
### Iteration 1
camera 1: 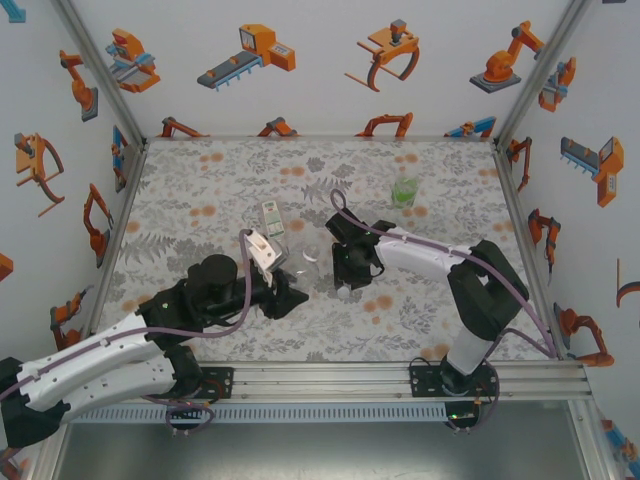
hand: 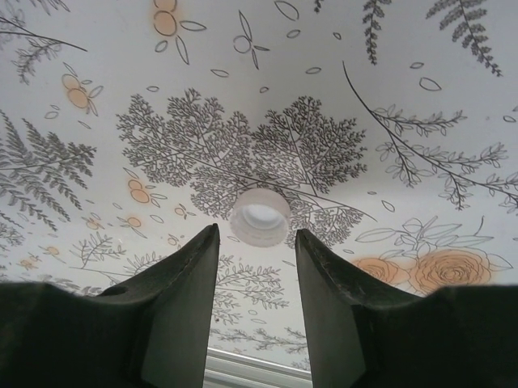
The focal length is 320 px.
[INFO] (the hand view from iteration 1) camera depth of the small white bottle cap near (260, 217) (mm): 171

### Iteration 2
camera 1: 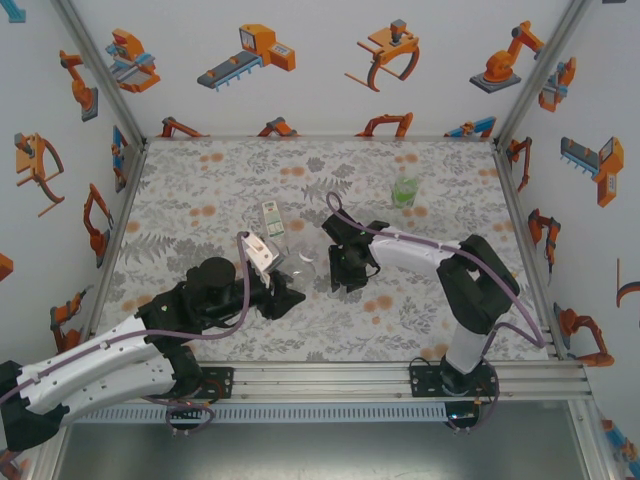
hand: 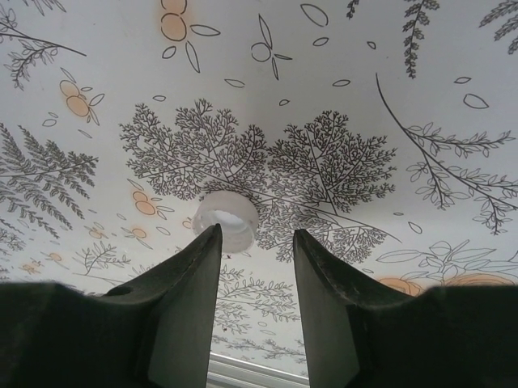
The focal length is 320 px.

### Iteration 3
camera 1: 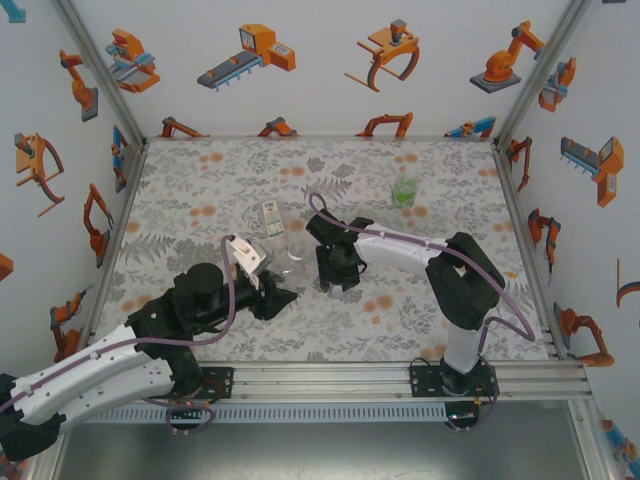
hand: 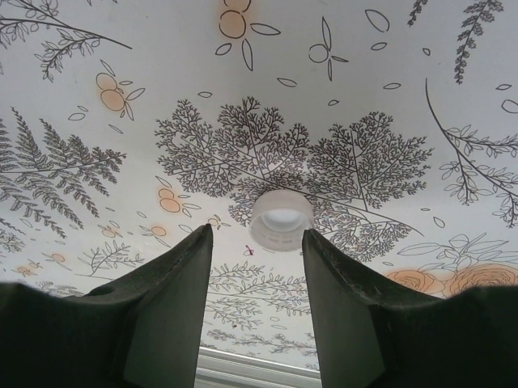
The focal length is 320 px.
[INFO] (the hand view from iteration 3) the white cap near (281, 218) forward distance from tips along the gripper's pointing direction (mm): 9
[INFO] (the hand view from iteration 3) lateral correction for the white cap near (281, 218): right
